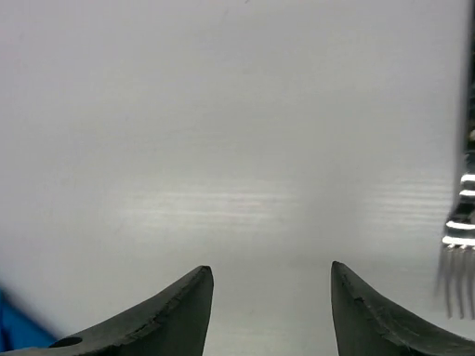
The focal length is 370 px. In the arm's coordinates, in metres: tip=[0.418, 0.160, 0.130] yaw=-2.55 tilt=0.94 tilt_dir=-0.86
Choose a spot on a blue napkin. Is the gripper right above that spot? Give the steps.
Blue napkin: at (9, 330)
Where the gripper would land: (301, 261)
Error right in the image ~ -0.209 m
Error up in the image ~ -0.048 m
Image right, in the arm's axes = (cos(yaw), sin(yaw)) = (cos(-2.55), sin(-2.55)) = (-0.830, -0.558)
Image up, in the arm's axes = (-sin(yaw), cos(yaw)) = (0.558, -0.830)
Move = error right * image right + error up * image up = -0.209 * (-0.830, -0.558) + (-0.048) * (0.558, -0.830) = (0.147, 0.156) m
Goal = tip + move = (0.418, 0.160) + (0.147, 0.156) = (0.565, 0.316) m
Length of the move = sqrt(0.147**2 + 0.156**2) = 0.214 m
Lined up (within 0.02 m)? 0.214 >= 0.02, so no
